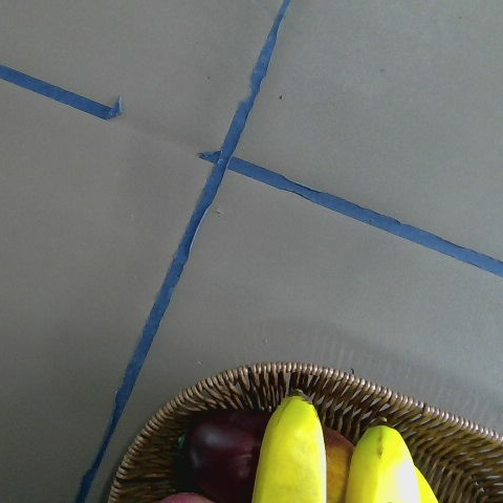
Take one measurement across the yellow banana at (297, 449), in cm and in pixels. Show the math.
True span ~ 3.4 cm
Edges: (261, 449), (324, 449)
Span in pixels = 324 - 261 = 63 px
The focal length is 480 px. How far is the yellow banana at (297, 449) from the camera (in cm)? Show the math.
Depth = focal length * true span / span in pixels = 480 * 3.4 / 63 = 25.9 cm
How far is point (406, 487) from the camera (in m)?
0.26
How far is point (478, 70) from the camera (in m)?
0.34
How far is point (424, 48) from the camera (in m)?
0.34
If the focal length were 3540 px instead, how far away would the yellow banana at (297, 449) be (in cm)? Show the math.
Depth = focal length * true span / span in pixels = 3540 * 3.4 / 63 = 191.0 cm
